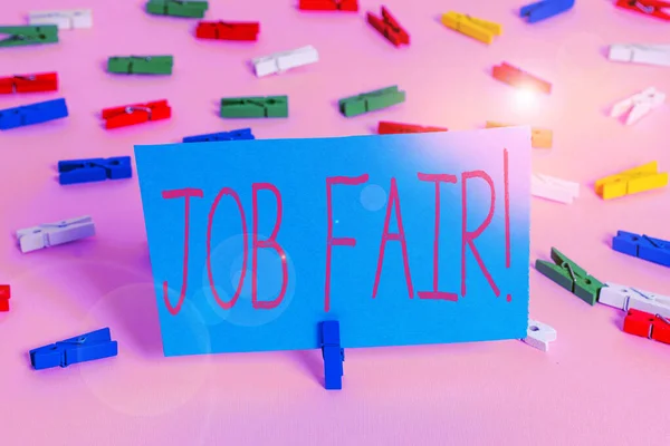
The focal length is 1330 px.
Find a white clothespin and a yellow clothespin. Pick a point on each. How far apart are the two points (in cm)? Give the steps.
White clothespin: pixel (55, 233), depth ≈ 57.7 cm
Yellow clothespin: pixel (631, 182), depth ≈ 61.5 cm
Gap across the image ≈ 26.0 cm
Depth gap = 61.5 - 57.7 = 3.8 cm
Distance = √(gap across the image² + depth gap²) = √(26.0² + 3.8²) = 26.3 cm
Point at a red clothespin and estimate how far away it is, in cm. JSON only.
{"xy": [135, 114], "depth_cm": 67.3}
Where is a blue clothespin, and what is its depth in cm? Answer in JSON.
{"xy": [75, 350], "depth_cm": 50.8}
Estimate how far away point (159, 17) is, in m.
0.78
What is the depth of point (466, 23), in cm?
76.0
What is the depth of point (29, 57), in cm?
74.0
